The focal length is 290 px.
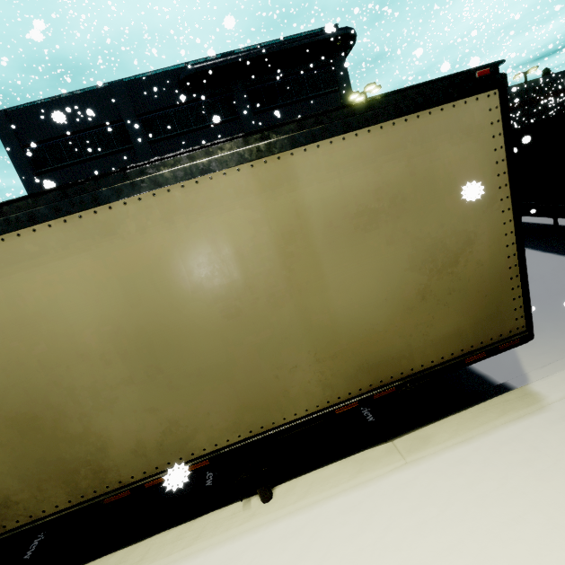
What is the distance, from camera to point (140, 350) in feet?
8.48

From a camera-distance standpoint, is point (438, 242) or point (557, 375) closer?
point (438, 242)

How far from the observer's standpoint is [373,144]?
101 inches

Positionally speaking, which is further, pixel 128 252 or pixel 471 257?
pixel 471 257

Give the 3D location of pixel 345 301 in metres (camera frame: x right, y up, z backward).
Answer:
(0.61, -0.18, -2.80)

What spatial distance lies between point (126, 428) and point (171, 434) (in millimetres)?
408

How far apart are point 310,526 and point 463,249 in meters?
3.22

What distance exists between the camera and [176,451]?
2.82 meters

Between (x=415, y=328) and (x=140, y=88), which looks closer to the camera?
(x=415, y=328)

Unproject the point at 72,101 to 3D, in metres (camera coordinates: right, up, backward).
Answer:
(-14.45, 12.43, -19.84)

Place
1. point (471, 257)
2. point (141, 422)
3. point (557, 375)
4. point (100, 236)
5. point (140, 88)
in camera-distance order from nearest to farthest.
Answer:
point (100, 236), point (141, 422), point (471, 257), point (557, 375), point (140, 88)

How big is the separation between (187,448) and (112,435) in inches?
27.3

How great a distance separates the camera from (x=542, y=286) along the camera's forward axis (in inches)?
260

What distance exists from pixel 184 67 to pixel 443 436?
25739 millimetres

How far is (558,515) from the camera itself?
95.4 inches

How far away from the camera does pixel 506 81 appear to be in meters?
2.63

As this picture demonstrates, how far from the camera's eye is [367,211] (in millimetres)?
2663

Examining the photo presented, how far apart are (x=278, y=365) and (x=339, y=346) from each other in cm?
63

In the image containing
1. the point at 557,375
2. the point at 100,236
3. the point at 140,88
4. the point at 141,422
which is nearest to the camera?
the point at 100,236

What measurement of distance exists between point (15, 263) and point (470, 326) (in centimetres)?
426

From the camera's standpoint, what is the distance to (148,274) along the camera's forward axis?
247 cm

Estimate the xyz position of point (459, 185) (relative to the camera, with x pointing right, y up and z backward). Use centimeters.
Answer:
(170, 93, -275)

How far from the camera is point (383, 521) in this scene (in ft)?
9.09
